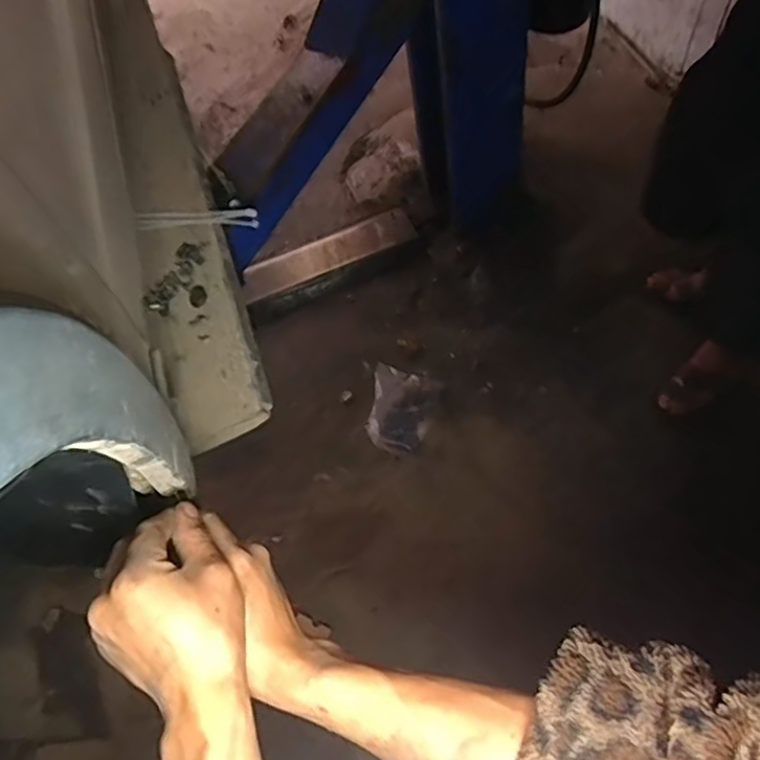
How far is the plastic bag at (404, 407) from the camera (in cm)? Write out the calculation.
Edge pixels: (410, 372), (390, 452)
True size: about 22.5 cm
Apparent size = sqrt((410 - 390)^2 + (452 - 372)^2) = 82 px
Focal length: about 610 px
Depth = focal length * true size / apparent size = 610 * 22.5 / 82 = 167.4 cm
